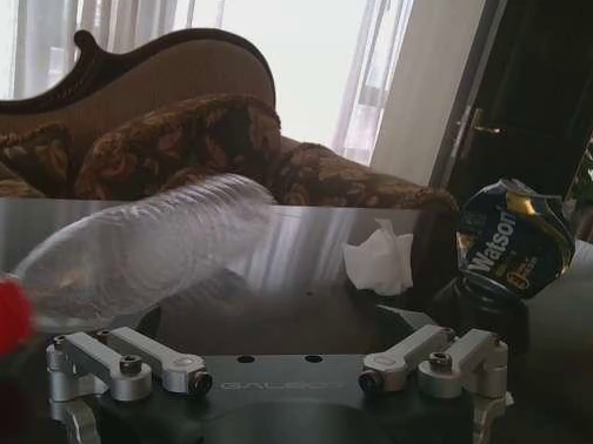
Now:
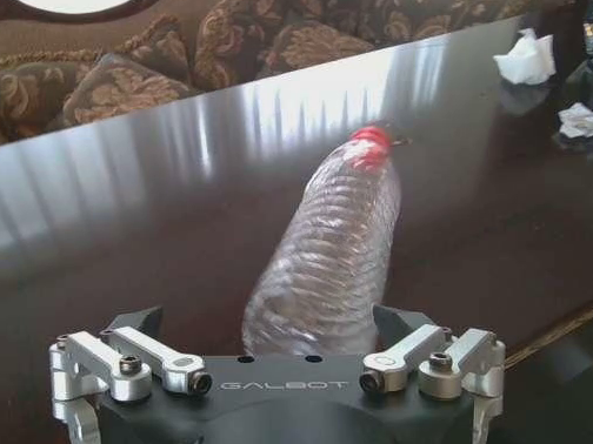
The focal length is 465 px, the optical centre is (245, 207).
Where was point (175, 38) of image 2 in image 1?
[60, 148]
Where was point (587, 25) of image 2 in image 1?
[459, 234]
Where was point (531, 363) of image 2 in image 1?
out of view
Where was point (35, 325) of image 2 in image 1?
out of view
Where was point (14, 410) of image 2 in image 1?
out of view
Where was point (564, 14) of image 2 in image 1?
[441, 220]
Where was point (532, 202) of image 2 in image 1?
out of view
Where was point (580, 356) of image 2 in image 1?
out of view
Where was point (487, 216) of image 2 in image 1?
out of view
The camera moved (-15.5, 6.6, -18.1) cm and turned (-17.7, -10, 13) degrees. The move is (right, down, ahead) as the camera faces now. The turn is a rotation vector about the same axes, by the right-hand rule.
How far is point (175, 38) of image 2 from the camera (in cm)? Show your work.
In image 1: (60, 148)
Lens distortion: small
With the camera's turn undone = (60, 148) rotated by (17.7, 10, -13) degrees = (113, 37)
Parallax in x = 113 - 175 = -62 px
Pixels from centre = 113 - 245 = -132 px
Depth = (focal length × move right - pixels from centre × move ahead) / parallax = (465 × (-15.5) - (-132) × (-18.1)) / (-62) = (-7207.5 - 2389.2) / (-62) = -9596.7 / (-62) = 154.8 cm
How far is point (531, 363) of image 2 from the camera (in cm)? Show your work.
In image 1: out of view, so can't triangulate
Estimated depth ≈ 25.0 cm
